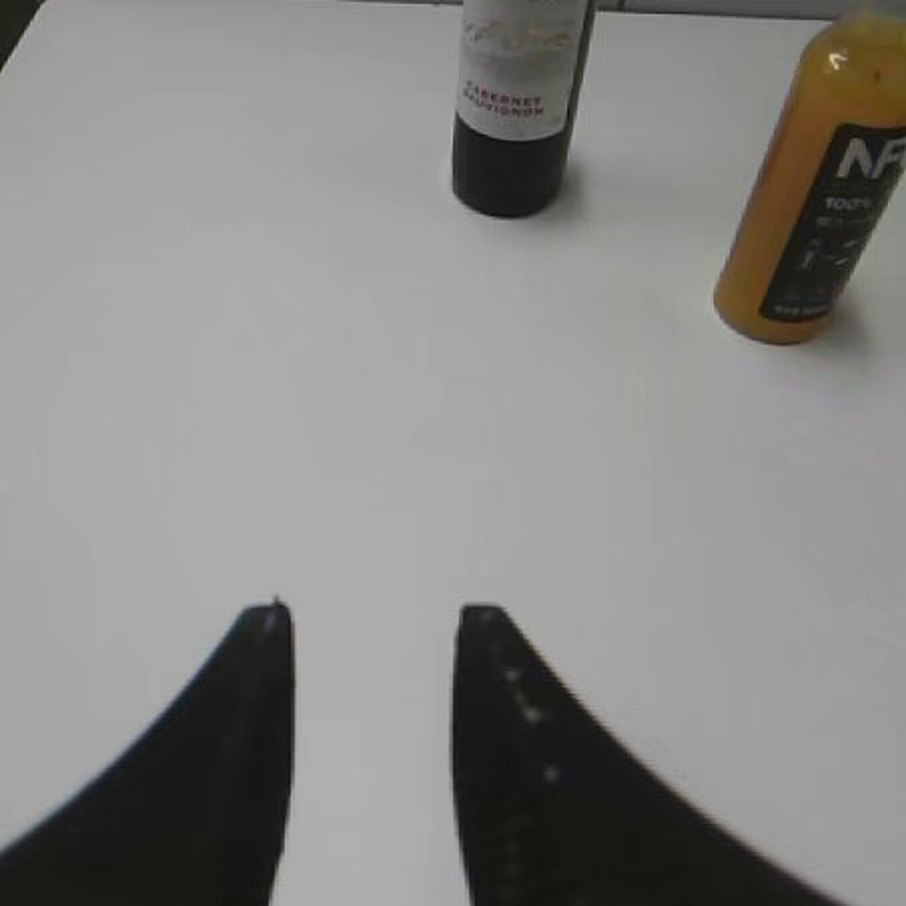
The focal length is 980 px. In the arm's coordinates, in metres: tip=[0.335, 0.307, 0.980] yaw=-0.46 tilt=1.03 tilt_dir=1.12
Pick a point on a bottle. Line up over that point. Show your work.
Bottle: at (868, 75)
Going straight down, the gripper lands: below the image
Gap right in the image ≈ 0.179 m
Gap up in the image ≈ 0.273 m
Image right, in the arm's axes = (cos(yaw), sin(yaw)) = (cos(-0.46), sin(-0.46)) = (0.896, -0.444)
Image up, in the arm's axes = (-sin(yaw), cos(yaw)) = (0.444, 0.896)
Move = gap right × image right + gap up × image up = 0.179 × (0.896, -0.444) + 0.273 × (0.444, 0.896) = (0.282, 0.165) m
New position = tip + move = (0.335, 0.307) + (0.282, 0.165) = (0.617, 0.472) m
Length of the move = √(0.282² + 0.165²) = 0.327 m
Lined up to begin with (within 0.02 m)? 0.327 ≥ 0.02, so no
